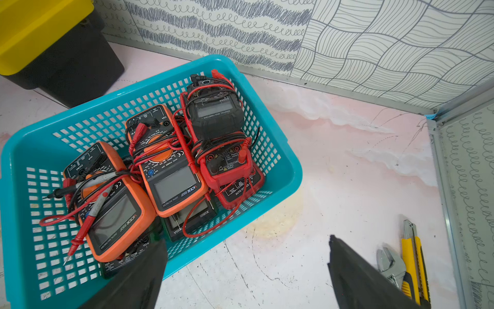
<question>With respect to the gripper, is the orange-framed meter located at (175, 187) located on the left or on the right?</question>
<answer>Left</answer>
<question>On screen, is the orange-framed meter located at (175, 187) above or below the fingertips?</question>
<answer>Above</answer>
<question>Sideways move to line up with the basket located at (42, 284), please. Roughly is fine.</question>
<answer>Left: 23 centimeters</answer>
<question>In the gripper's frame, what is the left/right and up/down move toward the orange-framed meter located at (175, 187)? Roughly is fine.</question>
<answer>Left: 10 centimeters / down: 7 centimeters</answer>
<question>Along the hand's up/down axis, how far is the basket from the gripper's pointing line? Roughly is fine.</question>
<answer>Down: 13 centimeters</answer>
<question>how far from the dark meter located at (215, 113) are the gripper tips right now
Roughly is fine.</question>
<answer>About 16 centimeters</answer>
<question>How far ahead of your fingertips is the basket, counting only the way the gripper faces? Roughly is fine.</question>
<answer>About 5 centimeters</answer>
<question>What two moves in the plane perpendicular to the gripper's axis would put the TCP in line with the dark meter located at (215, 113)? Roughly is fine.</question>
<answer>Left: 4 centimeters / up: 3 centimeters</answer>
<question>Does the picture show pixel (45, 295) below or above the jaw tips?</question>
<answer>Below</answer>
